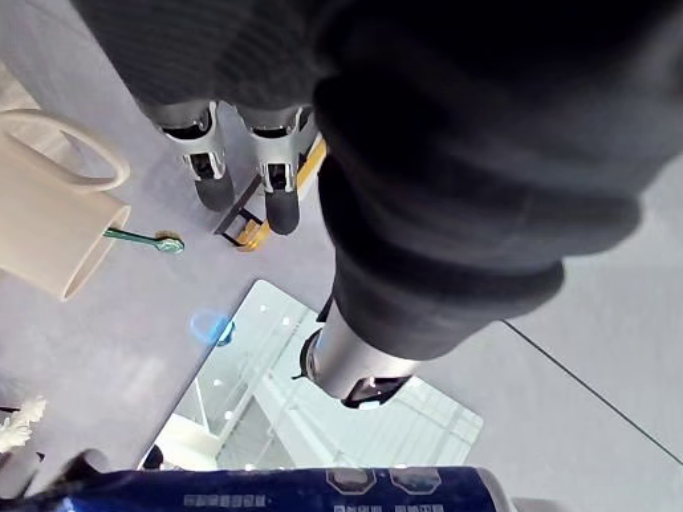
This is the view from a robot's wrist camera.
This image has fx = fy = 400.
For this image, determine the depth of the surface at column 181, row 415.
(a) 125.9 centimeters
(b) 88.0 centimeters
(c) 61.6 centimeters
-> c
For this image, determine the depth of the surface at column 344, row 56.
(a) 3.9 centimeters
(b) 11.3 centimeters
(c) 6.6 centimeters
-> c
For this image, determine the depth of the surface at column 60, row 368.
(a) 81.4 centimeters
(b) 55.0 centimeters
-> b
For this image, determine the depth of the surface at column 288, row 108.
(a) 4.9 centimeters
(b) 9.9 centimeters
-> b
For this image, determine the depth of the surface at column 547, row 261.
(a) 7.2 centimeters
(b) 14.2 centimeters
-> a
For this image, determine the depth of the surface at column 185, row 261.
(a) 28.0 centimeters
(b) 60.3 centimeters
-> b
